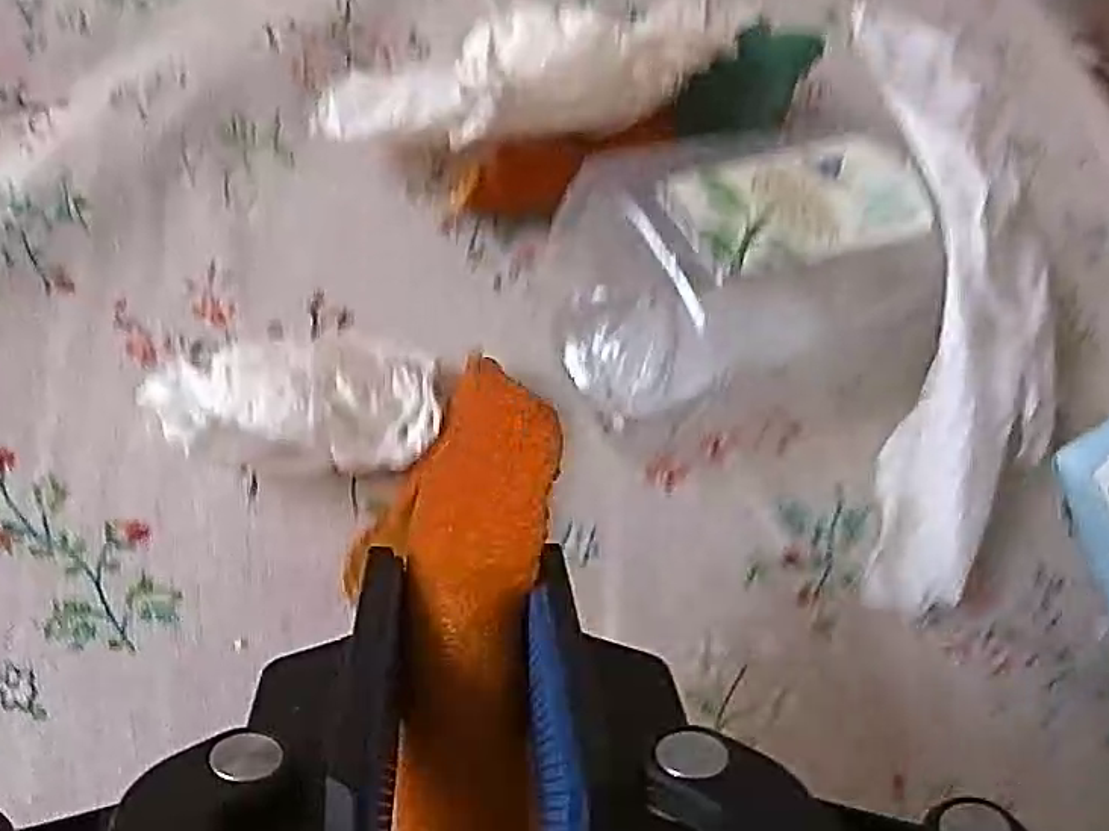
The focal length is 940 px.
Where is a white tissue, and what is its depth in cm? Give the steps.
Pixel: (350, 404)
Opposite edges: (289, 341), (289, 473)
Span in the image = 473 - 341 = 132 px
Actual span ≈ 2.8 cm
Distance = focal length * actual span / span in the image = 940 * 2.8 / 132 = 19.9 cm
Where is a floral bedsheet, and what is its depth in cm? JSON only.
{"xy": [40, 603], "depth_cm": 16.8}
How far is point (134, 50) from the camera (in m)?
0.258
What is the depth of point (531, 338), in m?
0.232
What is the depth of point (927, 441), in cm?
20.4
